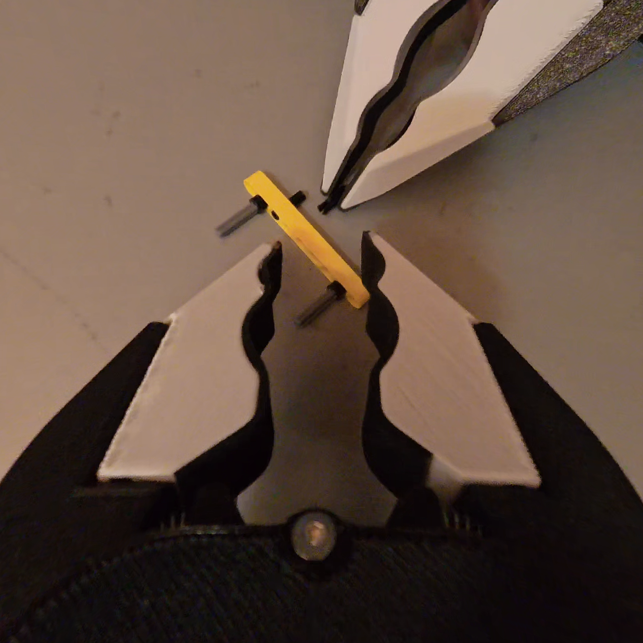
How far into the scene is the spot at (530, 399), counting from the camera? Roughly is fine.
8 cm

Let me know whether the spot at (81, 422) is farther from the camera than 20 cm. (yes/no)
no

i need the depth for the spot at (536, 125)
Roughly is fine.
20 cm

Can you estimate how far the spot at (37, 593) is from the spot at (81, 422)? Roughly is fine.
3 cm

